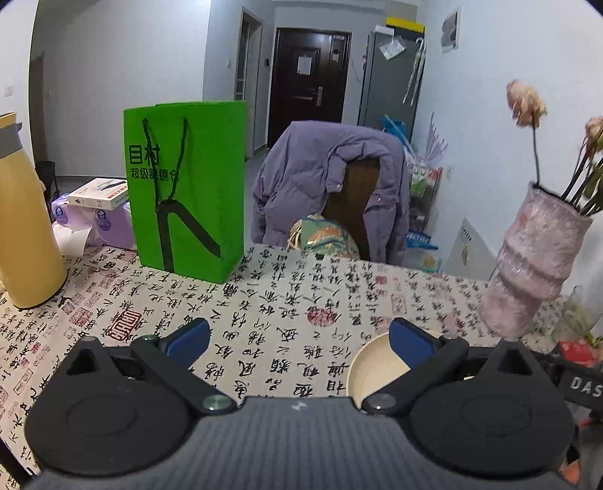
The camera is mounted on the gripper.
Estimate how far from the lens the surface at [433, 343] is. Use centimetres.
approx. 9.9 cm
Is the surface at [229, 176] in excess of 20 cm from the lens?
yep
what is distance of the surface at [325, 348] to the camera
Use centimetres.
approx. 36.0 cm
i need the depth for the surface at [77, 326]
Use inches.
approx. 12.5 in
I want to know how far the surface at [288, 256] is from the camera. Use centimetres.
approx. 53.7 cm
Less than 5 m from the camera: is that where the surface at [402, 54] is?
yep
